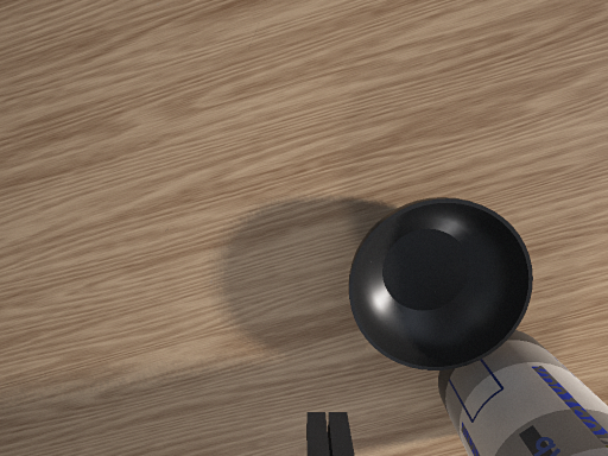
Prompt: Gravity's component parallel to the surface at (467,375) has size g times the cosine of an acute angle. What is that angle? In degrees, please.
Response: 0°.

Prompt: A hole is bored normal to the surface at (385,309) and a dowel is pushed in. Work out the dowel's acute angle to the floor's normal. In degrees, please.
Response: 35°.

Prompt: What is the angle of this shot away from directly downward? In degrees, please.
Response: 13°.

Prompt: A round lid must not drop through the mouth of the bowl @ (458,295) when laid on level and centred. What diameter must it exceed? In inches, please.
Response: 3 inches.

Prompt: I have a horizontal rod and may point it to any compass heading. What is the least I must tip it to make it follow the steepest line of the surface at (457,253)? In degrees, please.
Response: 0°.

